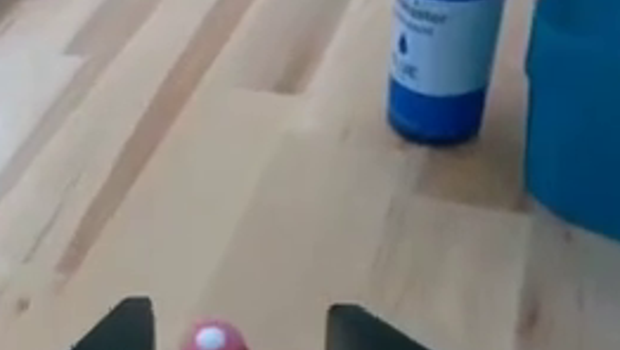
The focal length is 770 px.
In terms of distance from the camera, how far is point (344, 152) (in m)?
0.284

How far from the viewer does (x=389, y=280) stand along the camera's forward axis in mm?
239

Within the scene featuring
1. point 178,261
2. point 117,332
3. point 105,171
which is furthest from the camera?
point 105,171

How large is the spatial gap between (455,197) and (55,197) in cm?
13.9

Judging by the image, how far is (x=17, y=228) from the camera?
254 millimetres

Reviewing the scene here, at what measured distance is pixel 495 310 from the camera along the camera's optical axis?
23.0cm

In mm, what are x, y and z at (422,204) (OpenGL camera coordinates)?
(36, -10, -264)

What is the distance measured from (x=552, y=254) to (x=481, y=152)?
5.0 centimetres

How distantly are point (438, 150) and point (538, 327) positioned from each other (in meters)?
0.081

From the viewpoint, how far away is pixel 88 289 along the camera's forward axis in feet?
0.767

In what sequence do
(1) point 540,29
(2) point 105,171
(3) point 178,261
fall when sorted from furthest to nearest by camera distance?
1. (2) point 105,171
2. (3) point 178,261
3. (1) point 540,29

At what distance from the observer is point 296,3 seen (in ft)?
1.197

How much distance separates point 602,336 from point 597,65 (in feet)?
0.245

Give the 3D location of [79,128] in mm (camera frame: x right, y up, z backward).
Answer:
(-92, 18, -296)

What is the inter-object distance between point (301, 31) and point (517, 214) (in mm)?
135

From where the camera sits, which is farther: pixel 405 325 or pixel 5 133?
pixel 5 133

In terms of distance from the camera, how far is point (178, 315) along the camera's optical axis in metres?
0.227

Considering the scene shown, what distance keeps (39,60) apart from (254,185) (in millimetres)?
132

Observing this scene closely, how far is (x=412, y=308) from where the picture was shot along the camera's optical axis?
230 millimetres

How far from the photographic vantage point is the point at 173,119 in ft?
0.984

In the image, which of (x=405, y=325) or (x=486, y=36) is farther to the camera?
(x=486, y=36)

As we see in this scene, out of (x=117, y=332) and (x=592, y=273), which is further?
(x=592, y=273)

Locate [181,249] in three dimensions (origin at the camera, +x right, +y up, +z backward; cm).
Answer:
(-4.3, -2.5, -24.8)
